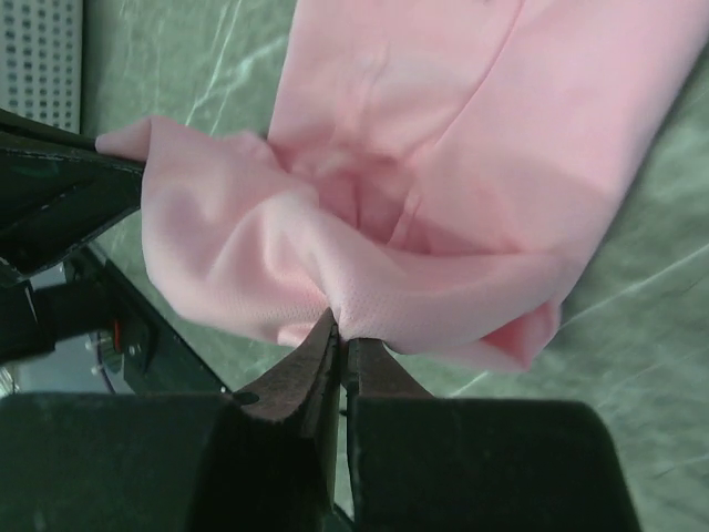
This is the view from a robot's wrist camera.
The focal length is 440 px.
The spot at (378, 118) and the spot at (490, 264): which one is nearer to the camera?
the spot at (490, 264)
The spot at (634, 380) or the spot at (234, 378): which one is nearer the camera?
the spot at (634, 380)
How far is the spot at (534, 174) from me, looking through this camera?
approximately 19.4cm
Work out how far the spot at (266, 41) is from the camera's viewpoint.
approximately 28.6cm
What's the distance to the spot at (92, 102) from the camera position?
approximately 44.6cm
